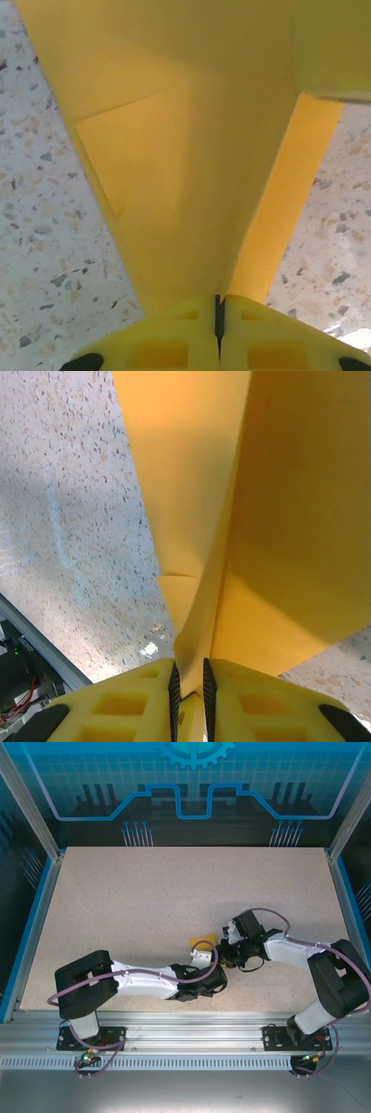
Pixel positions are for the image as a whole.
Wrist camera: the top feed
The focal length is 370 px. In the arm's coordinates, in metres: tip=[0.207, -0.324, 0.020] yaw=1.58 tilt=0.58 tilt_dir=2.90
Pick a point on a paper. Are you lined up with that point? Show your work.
Paper: pixel (187, 124)
Where the gripper would land: (214, 305)
Error right in the picture ≈ -0.009 m
Error up in the picture ≈ 0.051 m
Picture right, in the arm's axes = (cos(yaw), sin(yaw)) = (cos(1.58), sin(1.58)) = (-0.009, 1.000)
Picture up, in the arm's axes = (-sin(yaw), cos(yaw)) = (-1.000, -0.009)
Move = error right × picture right + error up × picture up = -0.009 × (-0.009, 1.000) + 0.051 × (-1.000, -0.009) = (-0.051, -0.009) m
Goal = tip + move = (0.207, -0.324) + (-0.051, -0.009) = (0.156, -0.333) m
Distance to move = √((-0.051)² + (-0.009)²) = 0.052 m
Lined up (within 0.02 m)? 0.052 ≥ 0.02, so no
